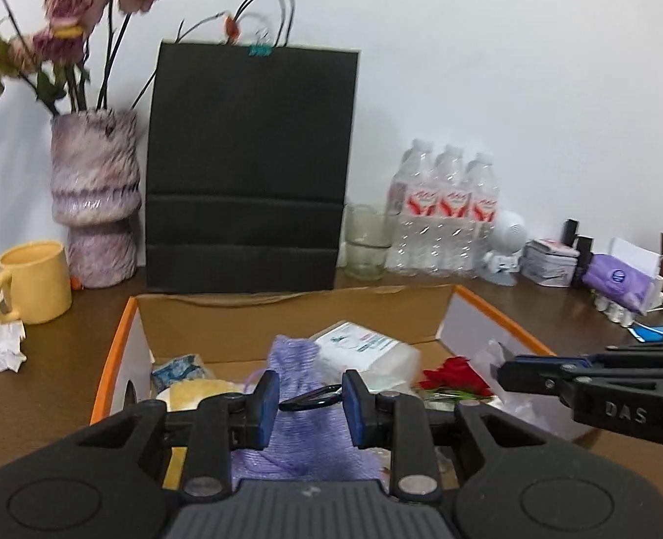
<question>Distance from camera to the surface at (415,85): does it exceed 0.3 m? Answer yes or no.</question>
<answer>yes</answer>
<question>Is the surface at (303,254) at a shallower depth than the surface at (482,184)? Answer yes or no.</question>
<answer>yes</answer>
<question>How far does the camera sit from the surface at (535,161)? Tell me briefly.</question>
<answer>Roughly 0.645 m.</answer>
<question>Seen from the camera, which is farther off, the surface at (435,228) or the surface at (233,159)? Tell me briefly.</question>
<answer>The surface at (435,228), I'd say.</answer>
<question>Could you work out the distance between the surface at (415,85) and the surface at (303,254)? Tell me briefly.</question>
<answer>roughly 0.344 m</answer>
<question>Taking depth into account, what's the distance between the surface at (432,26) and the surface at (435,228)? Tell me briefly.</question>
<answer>Somewhere around 0.354 m.</answer>
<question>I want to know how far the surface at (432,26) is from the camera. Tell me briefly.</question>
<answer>The depth is 0.509 m.</answer>
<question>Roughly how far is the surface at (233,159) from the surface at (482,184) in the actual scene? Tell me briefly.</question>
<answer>About 0.415 m.</answer>
